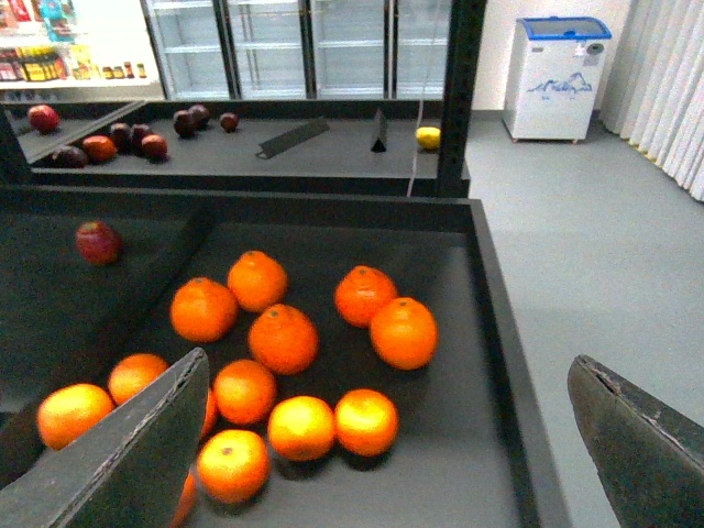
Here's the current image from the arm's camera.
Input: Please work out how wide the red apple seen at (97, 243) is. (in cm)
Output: The red apple seen at (97, 243) is approximately 9.7 cm in width.
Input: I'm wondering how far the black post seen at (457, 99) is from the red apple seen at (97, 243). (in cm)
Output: The actual distance between the red apple seen at (97, 243) and the black post seen at (457, 99) is close to 74.7 cm.
